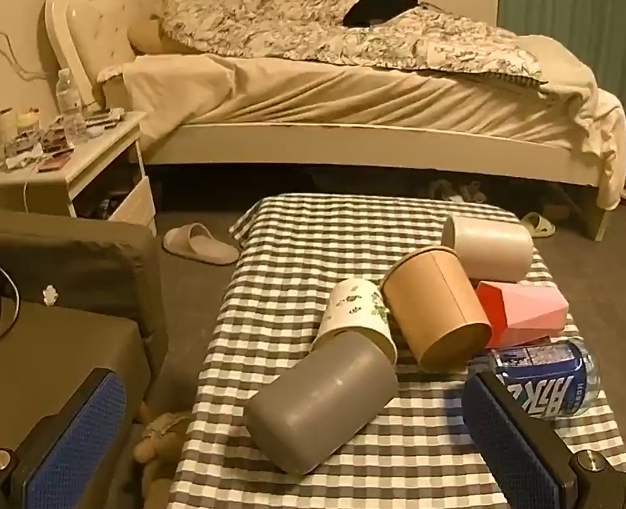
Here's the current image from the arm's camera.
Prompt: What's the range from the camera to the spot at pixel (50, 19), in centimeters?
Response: 96.9 centimeters

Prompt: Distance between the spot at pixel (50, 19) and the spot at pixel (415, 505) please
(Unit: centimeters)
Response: 150.5 centimeters

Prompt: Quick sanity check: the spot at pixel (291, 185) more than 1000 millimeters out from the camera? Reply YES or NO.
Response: YES

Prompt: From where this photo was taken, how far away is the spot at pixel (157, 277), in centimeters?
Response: 72.3 centimeters

